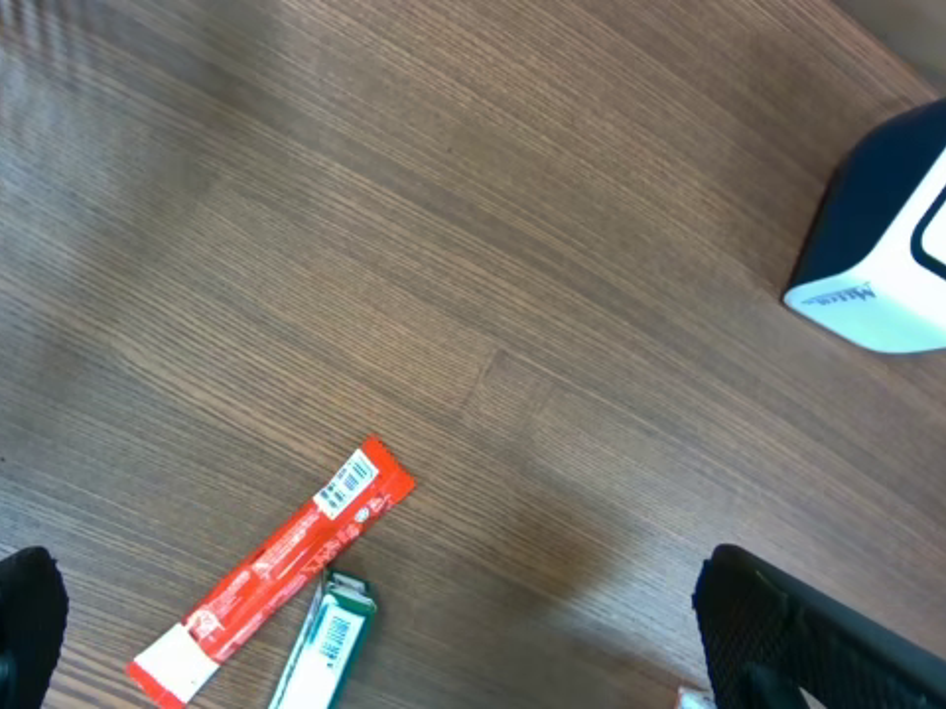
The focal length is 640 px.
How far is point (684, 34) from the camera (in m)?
0.360
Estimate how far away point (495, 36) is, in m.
0.335
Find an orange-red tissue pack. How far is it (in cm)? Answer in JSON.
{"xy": [174, 666], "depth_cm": 29.7}
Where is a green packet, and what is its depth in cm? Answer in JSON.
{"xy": [339, 611], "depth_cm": 28.1}
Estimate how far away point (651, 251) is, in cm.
35.5
